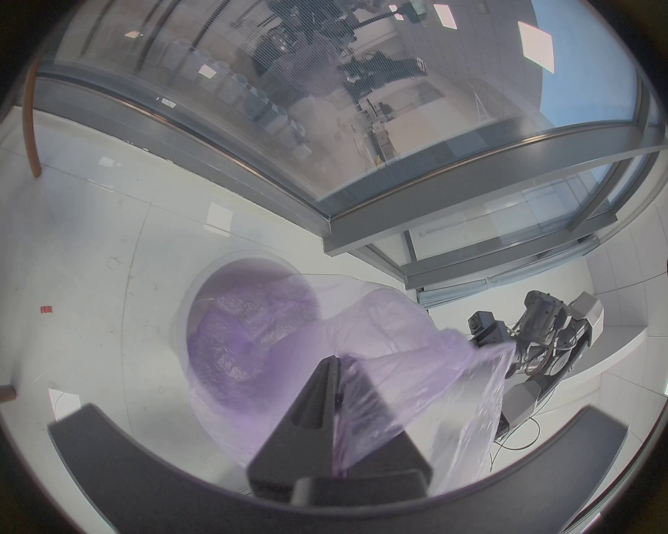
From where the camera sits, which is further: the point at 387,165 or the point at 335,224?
the point at 335,224

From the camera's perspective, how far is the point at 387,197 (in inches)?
26.45

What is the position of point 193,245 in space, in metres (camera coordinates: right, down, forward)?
(-0.334, -0.053, 0.367)

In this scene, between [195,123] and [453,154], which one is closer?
[195,123]

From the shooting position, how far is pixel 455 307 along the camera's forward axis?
228.8 cm

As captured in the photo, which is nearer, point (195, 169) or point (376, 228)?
point (195, 169)

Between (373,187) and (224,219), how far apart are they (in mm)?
533

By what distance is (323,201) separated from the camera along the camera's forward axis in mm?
701

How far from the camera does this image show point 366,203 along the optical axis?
2.363 feet

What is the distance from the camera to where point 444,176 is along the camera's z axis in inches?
21.97

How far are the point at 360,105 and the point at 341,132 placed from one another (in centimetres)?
9.1

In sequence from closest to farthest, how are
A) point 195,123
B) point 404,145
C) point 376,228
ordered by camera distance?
point 195,123, point 404,145, point 376,228

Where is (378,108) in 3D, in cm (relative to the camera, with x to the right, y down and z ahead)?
(11.9, -41.9, 37.6)

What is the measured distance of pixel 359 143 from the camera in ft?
1.559

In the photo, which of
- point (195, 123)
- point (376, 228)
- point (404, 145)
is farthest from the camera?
point (376, 228)

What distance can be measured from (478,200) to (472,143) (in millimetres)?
215

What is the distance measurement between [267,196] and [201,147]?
0.837 feet

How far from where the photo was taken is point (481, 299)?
82.33 inches

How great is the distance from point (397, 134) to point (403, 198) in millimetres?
242

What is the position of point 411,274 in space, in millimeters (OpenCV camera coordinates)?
(883, 80, 1956)

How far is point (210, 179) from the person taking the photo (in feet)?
1.369

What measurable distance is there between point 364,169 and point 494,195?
46.6 centimetres

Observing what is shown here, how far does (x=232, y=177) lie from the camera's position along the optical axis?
1.500ft
